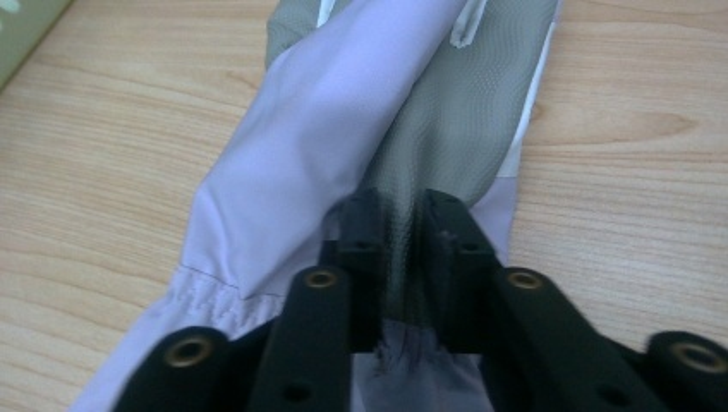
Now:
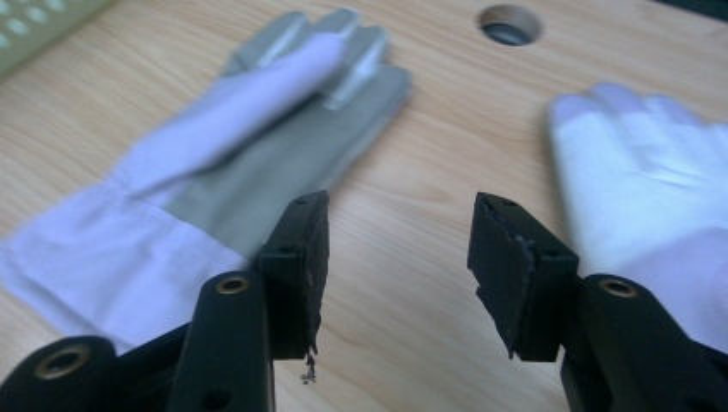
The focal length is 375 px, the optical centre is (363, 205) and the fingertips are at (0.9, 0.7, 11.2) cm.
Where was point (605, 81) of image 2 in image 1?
out of view
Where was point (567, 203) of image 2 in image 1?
out of view
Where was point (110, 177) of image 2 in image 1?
[178, 271]
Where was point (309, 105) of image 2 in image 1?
[443, 47]
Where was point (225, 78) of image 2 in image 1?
[283, 51]
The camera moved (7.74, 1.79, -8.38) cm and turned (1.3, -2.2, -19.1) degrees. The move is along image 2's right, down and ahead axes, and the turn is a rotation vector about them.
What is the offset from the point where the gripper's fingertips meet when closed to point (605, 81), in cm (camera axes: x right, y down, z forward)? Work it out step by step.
In image 1: out of view, so can't triangulate
Depth: about 23.7 cm
Right of the camera: about 15.5 cm
Down from the camera: about -7.9 cm
Offset = (right, down, depth) - fingertips = (15.5, -7.9, 23.7) - (0.9, 0.7, 11.2) = (14.6, -8.6, 12.5) cm
Between the fingers? no
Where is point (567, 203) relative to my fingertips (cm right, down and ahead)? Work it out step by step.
In image 1: out of view, so can't triangulate
Depth: about 19.3 cm
Right of the camera = (x - centre x) * depth / focal length = (567 - 363) * 19.3 / 375 = 10.5 cm
Down from the camera = (y - centre y) * depth / focal length = (203 - 205) * 19.3 / 375 = -0.1 cm
Offset = (right, down, depth) - fingertips = (10.5, -0.1, 19.3) - (0.9, 0.7, 11.2) = (9.6, -0.8, 8.1) cm
Between the fingers? no
